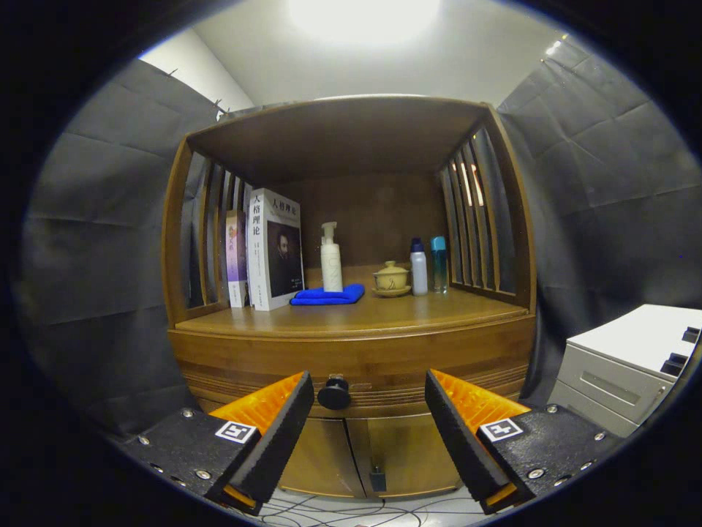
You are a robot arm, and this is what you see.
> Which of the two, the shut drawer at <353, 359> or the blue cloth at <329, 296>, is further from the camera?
The blue cloth lies farther out.
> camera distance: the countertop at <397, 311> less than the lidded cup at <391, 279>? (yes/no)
yes
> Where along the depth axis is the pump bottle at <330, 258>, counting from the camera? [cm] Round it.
It's about 53 centimetres away.
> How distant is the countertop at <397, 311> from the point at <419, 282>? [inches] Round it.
I get 6 inches.
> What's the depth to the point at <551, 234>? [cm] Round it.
Estimated at 81 centimetres.
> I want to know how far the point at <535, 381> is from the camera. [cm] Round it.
Roughly 79 centimetres from the viewpoint.
